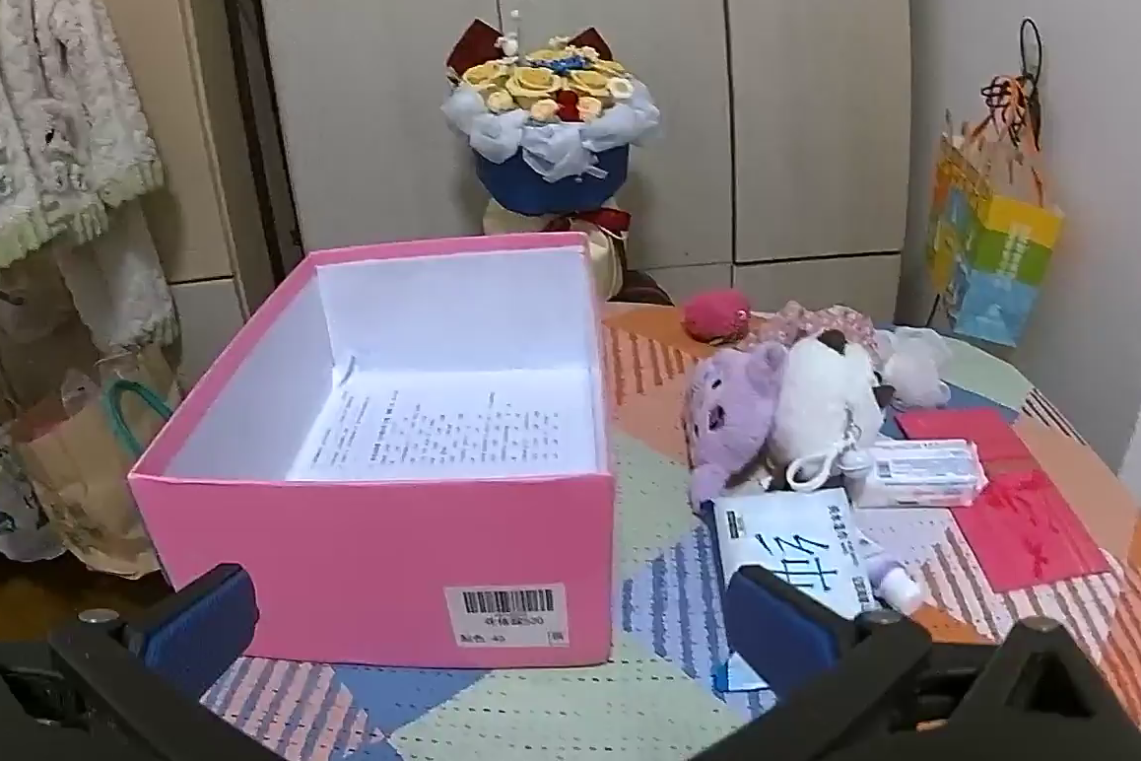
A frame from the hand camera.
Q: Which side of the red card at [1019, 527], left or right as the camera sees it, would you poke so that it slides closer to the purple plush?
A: Right
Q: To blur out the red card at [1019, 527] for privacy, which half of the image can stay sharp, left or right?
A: Left
